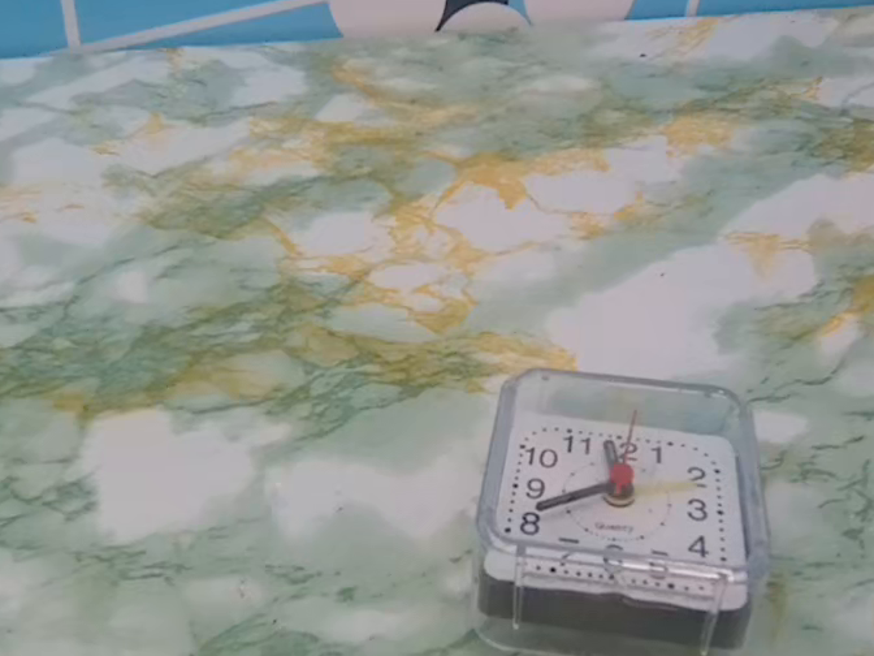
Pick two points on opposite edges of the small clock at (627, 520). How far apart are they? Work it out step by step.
Actual span ≈ 5.9 cm
Opposite edges: (481, 502), (766, 538)
Span in pixels = √((766 − 481)² + (538 − 502)²) = 287 px
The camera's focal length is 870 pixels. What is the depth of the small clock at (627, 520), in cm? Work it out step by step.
Distance = focal length × actual span / span in pixels = 870 × 5.9 / 287 = 17.9 cm
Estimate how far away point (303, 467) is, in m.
0.225
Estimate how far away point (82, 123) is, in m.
0.336
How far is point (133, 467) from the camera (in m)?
0.225
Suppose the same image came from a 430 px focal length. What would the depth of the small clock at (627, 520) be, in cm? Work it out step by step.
Distance = focal length × actual span / span in pixels = 430 × 5.9 / 287 = 8.8 cm
